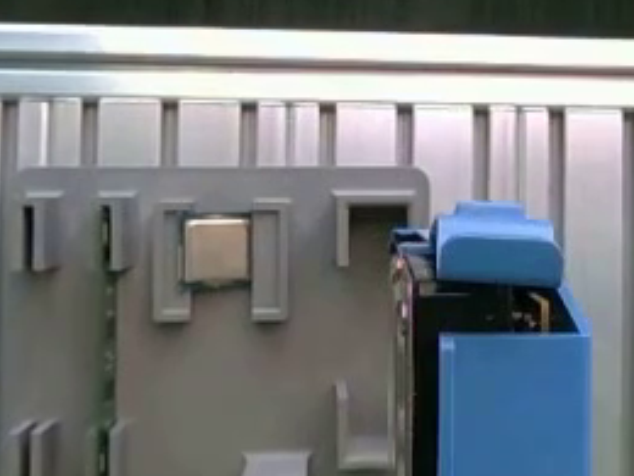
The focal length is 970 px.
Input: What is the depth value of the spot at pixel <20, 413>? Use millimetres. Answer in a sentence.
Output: The distance between the lens and the spot at pixel <20, 413> is 492 mm.
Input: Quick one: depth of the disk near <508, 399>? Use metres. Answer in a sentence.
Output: From the lens, the disk near <508, 399> is about 0.124 m away.
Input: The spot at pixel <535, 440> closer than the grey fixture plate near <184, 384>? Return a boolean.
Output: True
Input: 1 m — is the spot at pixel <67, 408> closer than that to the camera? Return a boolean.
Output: True
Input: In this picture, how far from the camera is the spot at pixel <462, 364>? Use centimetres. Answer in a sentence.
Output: The spot at pixel <462, 364> lies at roughly 12.5 cm from the camera.
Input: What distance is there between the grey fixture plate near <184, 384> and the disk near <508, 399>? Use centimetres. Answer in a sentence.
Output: The straight-line distance between the grey fixture plate near <184, 384> and the disk near <508, 399> is 37.8 cm.
